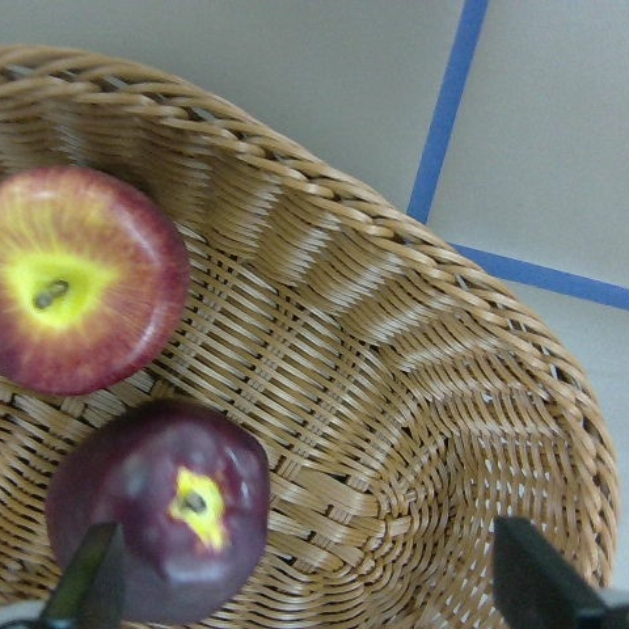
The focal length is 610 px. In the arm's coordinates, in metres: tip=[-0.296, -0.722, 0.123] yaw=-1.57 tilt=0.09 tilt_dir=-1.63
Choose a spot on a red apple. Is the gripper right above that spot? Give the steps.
Red apple: pixel (68, 271)
Spot straight below the gripper: (264, 419)
Gap right in the image ≈ -0.065 m
Gap up in the image ≈ 0.069 m
Image right, in the arm's axes = (cos(yaw), sin(yaw)) = (cos(-1.57), sin(-1.57)) = (0.001, -1.000)
Image up, in the arm's axes = (-sin(yaw), cos(yaw)) = (1.000, 0.001)
Move = gap right × image right + gap up × image up = -0.065 × (0.001, -1.000) + 0.069 × (1.000, 0.001) = (0.069, 0.065) m
New position = tip + move = (-0.296, -0.722) + (0.069, 0.065) = (-0.227, -0.657) m
Distance to move = √(0.069² + 0.065²) = 0.095 m
Lined up (within 0.02 m)? 0.095 ≥ 0.02, so no
